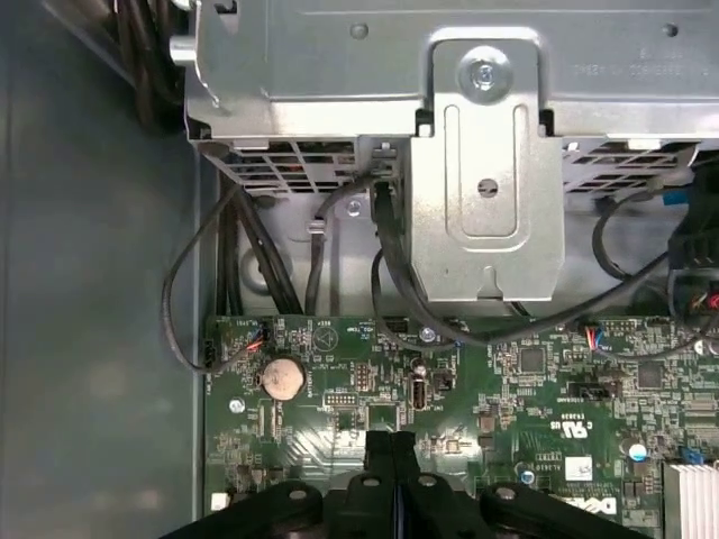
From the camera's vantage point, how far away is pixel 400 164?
0.15 meters

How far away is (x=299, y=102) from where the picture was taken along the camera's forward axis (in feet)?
0.47

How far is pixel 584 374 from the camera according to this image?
0.716ft

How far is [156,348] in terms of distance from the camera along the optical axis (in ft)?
0.57

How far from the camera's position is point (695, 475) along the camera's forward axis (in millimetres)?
208

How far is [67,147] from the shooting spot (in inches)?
4.71

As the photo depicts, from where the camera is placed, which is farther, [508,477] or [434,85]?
[508,477]

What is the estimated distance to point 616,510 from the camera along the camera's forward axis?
216 millimetres

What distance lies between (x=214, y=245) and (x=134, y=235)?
0.08 metres

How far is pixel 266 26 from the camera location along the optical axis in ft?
0.47

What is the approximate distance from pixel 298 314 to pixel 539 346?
0.402 ft

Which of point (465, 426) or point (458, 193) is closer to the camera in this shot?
point (458, 193)

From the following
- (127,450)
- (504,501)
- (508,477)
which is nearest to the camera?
(504,501)

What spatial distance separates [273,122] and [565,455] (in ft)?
0.67

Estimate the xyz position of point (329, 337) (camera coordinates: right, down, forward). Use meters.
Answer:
(-0.013, 0.031, 0.221)

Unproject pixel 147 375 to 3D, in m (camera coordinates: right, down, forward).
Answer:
(-0.079, 0.038, 0.168)

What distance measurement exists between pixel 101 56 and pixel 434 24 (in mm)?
104

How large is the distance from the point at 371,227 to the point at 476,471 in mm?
133

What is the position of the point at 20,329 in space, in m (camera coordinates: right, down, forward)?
(-0.077, 0.013, 0.100)

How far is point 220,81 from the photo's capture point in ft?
0.47

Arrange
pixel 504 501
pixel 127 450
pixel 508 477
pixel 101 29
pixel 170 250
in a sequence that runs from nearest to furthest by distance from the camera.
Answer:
pixel 504 501 → pixel 101 29 → pixel 127 450 → pixel 170 250 → pixel 508 477

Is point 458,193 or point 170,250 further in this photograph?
point 170,250

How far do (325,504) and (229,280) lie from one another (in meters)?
0.15
